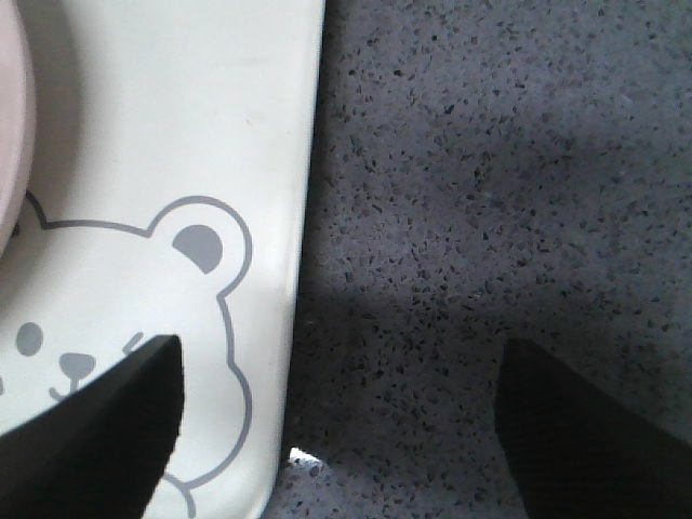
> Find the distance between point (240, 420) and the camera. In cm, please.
16.5 cm
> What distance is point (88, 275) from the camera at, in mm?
175 mm
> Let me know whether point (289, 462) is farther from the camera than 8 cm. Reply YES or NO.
YES
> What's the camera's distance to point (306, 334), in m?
0.171 m
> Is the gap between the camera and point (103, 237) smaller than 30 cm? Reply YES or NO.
YES
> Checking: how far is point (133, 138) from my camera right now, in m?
0.179 m
